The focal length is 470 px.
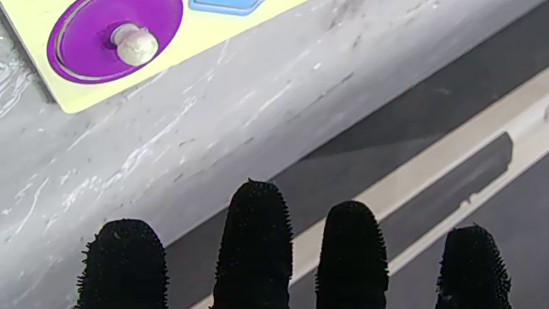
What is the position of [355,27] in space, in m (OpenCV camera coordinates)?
(0.055, -0.084, 0.317)

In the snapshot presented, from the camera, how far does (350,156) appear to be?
0.57 m

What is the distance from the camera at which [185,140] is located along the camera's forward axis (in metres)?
0.30

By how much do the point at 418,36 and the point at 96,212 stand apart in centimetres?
31.1

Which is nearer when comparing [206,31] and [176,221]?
[206,31]

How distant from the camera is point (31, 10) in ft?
0.48

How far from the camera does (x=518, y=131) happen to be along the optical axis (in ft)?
2.03

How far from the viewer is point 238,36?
0.23 m

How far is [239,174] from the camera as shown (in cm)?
44.9

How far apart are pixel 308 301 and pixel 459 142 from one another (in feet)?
0.95

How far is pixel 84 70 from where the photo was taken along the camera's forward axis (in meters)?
0.18

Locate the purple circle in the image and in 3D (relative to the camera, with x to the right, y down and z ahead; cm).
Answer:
(112, 20), at (-5.2, -4.3, 16.9)

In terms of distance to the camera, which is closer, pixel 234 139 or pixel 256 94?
pixel 256 94

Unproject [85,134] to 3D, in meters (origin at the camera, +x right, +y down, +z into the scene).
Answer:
(-0.084, -0.008, 0.228)

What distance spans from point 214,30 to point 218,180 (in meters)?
0.23

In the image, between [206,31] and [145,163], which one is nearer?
[206,31]

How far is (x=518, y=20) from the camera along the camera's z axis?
66.5 centimetres

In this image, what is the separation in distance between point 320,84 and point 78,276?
0.25m
